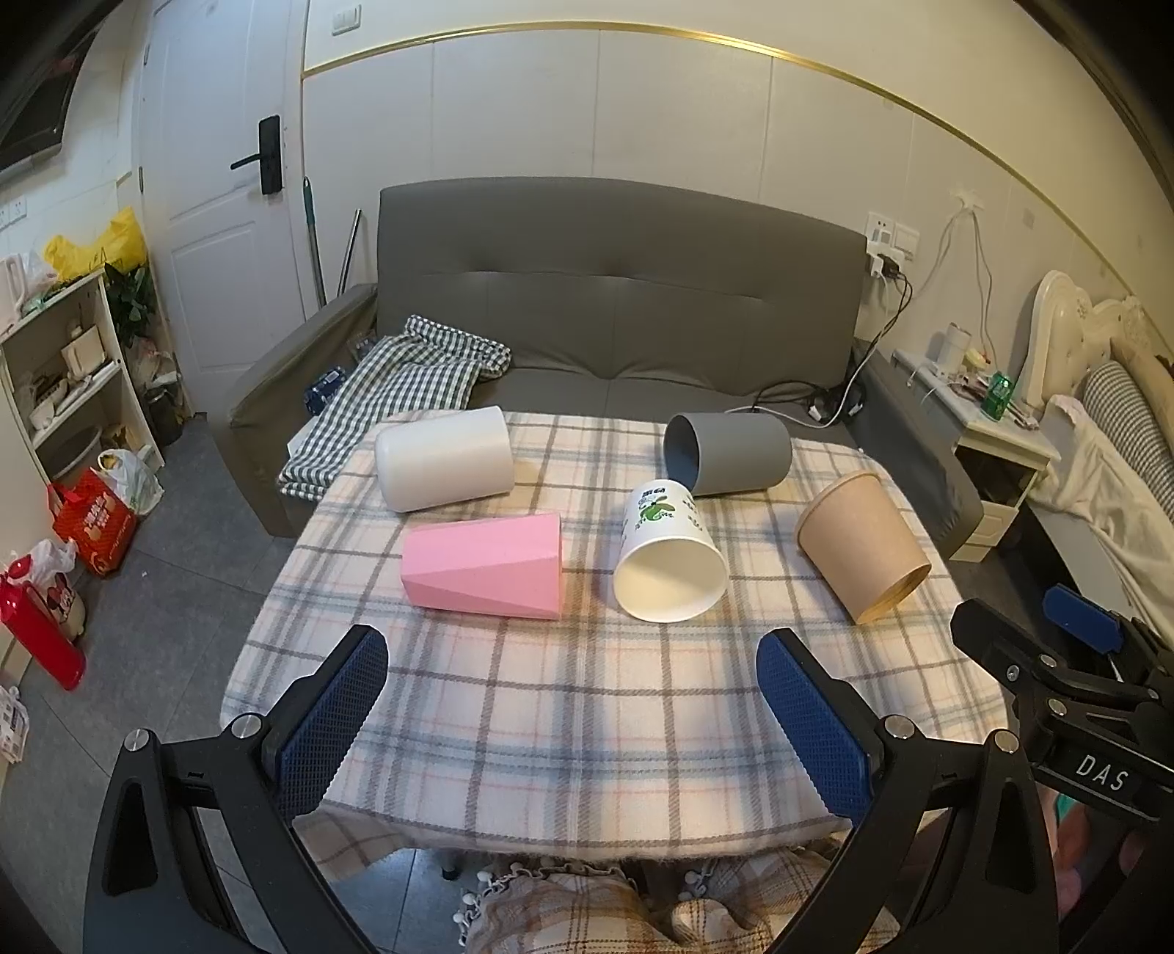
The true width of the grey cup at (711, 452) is 66mm.
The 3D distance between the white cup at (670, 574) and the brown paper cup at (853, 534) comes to 135mm.
